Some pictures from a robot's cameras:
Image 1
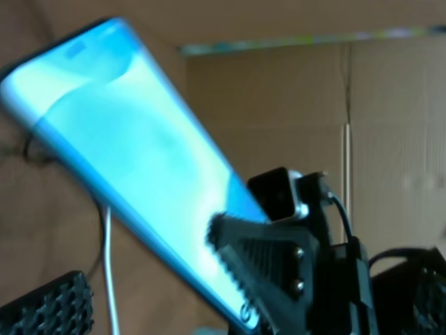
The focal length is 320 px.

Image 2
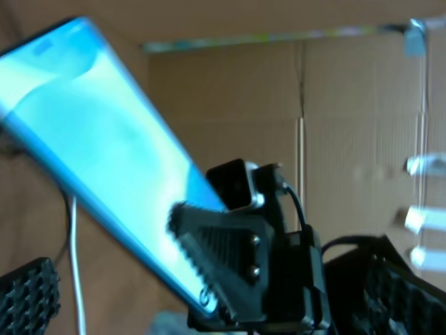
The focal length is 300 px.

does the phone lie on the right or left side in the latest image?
Left

